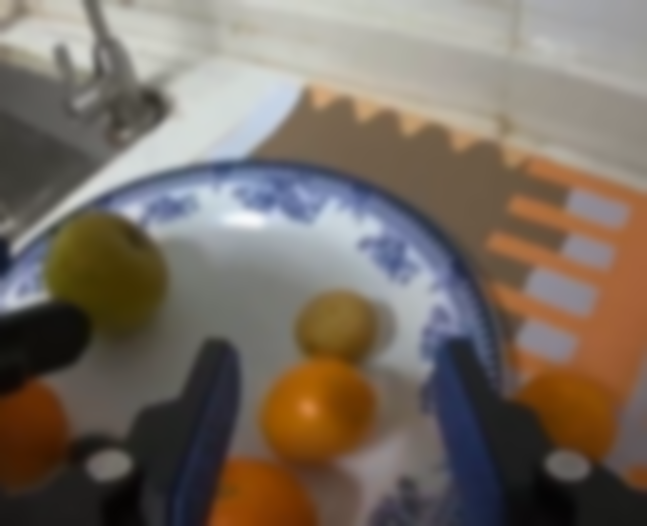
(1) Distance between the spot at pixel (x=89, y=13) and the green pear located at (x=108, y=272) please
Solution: Approximately 0.188 meters.
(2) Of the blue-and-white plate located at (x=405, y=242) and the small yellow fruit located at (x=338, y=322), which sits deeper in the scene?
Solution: The blue-and-white plate.
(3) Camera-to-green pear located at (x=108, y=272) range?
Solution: Approximately 0.205 meters.
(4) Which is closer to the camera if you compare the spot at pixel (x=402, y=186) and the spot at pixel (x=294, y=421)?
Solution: The spot at pixel (x=294, y=421).
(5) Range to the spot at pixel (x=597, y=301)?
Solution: Approximately 0.216 meters.
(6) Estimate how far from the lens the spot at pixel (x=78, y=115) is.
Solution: Approximately 0.326 meters.
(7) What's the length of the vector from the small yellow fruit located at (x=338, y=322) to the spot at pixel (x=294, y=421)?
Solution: Approximately 0.045 meters.
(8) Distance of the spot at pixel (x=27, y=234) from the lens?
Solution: Approximately 0.287 meters.
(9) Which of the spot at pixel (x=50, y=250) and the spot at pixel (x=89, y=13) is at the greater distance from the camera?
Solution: The spot at pixel (x=89, y=13).
